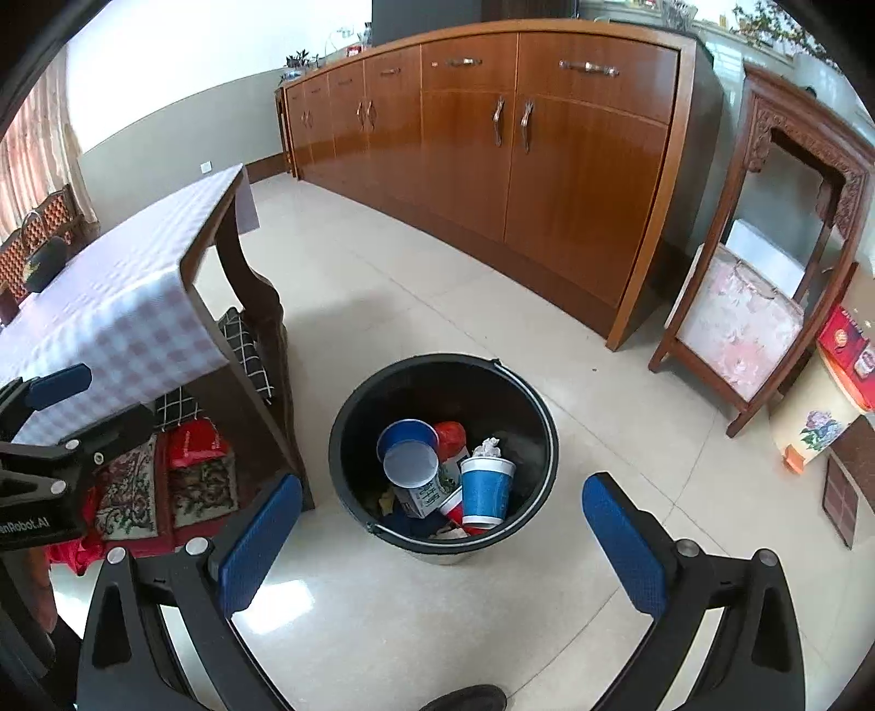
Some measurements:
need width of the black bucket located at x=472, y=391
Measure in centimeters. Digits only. 23.4
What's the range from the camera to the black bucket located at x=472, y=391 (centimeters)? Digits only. 43.6
